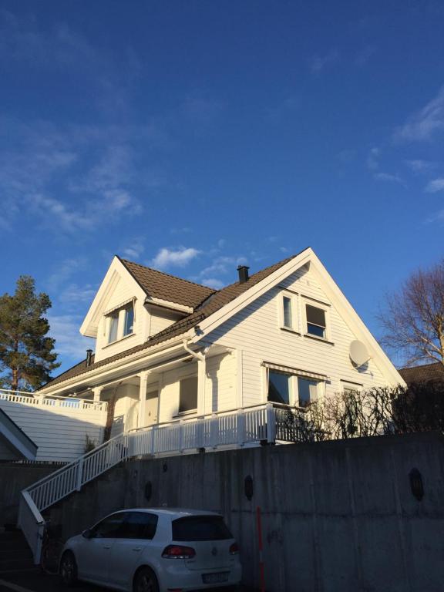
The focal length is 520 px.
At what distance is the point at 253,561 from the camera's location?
10.2 metres

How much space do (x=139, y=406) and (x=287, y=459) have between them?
10.4 metres

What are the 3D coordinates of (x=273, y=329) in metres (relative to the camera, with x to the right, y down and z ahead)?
(1.86, 1.22, 18.80)

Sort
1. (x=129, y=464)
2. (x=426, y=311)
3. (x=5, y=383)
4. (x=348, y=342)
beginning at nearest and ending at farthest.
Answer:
(x=129, y=464) → (x=348, y=342) → (x=426, y=311) → (x=5, y=383)

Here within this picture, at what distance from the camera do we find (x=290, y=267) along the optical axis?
65.1 ft

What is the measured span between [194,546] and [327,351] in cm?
1309

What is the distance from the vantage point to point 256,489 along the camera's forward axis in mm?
10672

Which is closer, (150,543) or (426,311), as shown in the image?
(150,543)

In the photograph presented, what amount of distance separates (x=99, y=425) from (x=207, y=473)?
30.2 ft

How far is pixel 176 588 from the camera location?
7871mm

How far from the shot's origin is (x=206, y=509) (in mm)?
11641

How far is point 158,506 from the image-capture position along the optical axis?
13039 millimetres

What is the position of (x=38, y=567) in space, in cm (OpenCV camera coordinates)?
(-425, 629, 1200)

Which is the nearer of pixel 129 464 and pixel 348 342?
pixel 129 464

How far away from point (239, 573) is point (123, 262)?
1566 cm

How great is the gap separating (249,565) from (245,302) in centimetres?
892

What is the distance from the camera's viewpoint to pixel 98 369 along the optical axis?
19.9m

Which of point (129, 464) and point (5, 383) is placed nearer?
point (129, 464)

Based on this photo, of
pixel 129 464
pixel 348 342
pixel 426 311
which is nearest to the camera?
pixel 129 464

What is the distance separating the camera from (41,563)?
12.1m

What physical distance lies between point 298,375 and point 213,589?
36.4 feet

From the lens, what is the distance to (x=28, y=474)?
55.8 feet

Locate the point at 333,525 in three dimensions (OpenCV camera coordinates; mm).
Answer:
(1924, 3962, 8961)
